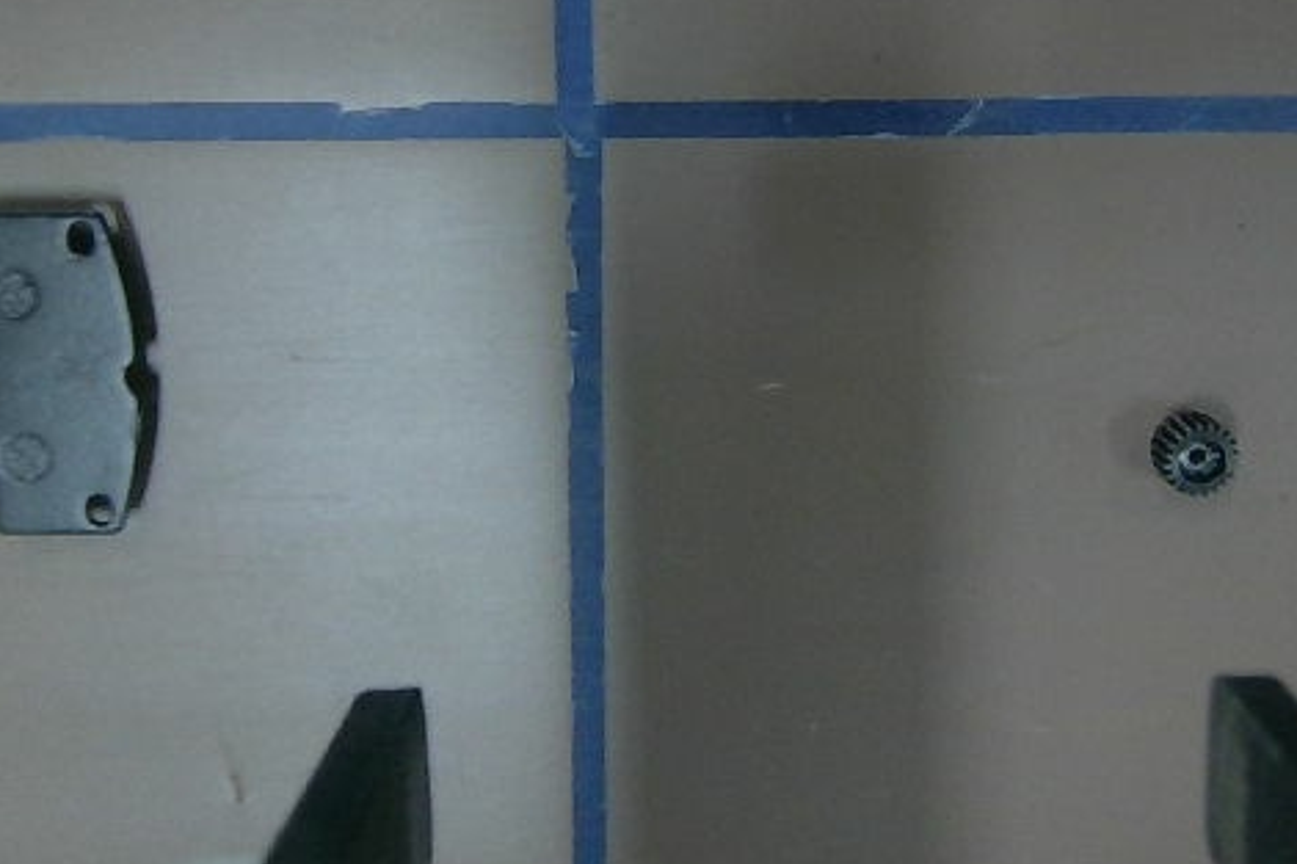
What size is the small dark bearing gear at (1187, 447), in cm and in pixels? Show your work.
Physical size ≈ 2.4 cm
Endpoints: (1162, 421), (1224, 484)
Size in pixels = √((1224 - 1162)² + (484 - 421)²) = 88 px
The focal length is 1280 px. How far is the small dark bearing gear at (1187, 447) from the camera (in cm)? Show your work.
Distance = focal length × physical size / size in pixels = 1280 × 2.4 / 88 = 34.9 cm
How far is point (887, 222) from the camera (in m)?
0.332
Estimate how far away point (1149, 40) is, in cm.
32.4
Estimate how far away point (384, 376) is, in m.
0.337
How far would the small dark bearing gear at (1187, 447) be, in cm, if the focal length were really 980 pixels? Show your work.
Distance = focal length × physical size / size in pixels = 980 × 2.4 / 88 = 26.7 cm
